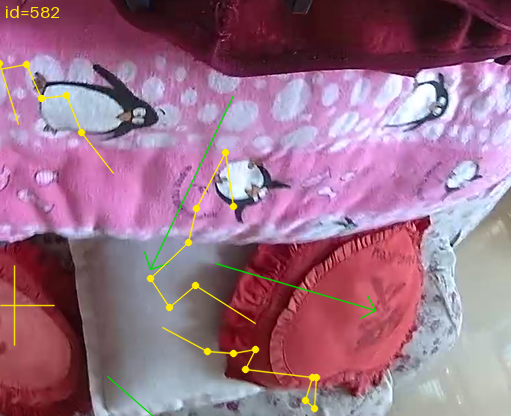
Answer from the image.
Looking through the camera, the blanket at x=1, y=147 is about 163 millimeters away.
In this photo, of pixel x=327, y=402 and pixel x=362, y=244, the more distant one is pixel x=327, y=402.
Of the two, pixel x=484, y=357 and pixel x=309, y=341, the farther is pixel x=484, y=357.
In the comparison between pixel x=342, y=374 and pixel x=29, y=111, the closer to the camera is pixel x=29, y=111.
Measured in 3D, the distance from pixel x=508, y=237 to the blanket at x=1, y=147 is 1665 millimeters.
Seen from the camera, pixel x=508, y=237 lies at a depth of 1383 millimeters.
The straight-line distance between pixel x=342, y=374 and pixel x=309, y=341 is 123 millimeters.
